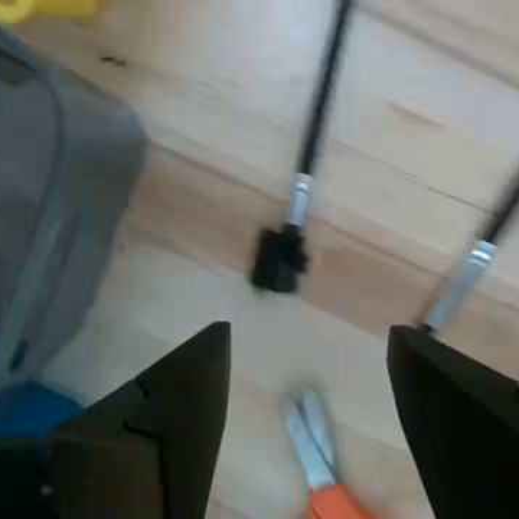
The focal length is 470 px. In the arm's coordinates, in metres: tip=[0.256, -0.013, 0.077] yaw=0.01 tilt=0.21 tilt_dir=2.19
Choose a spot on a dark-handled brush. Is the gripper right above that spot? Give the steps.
Dark-handled brush: at (281, 260)
Going straight down, the gripper lands at: (318, 266)
Error right in the image ≈ -0.016 m
Error up in the image ≈ 0.002 m
Image right, in the arm's axes = (cos(yaw), sin(yaw)) = (cos(0.01), sin(0.01)) = (1.000, 0.010)
Image up, in the arm's axes = (-sin(yaw), cos(yaw)) = (-0.010, 1.000)
Move = error right · image right + error up · image up = -0.016 · (1.000, 0.010) + 0.002 · (-0.010, 1.000) = (-0.016, 0.002) m
Goal = tip + move = (0.256, -0.013) + (-0.016, 0.002) = (0.240, -0.011) m
Distance to move = √((-0.016)² + 0.002²) = 0.016 m
Lined up (within 0.02 m)? 0.016 < 0.02, so yes
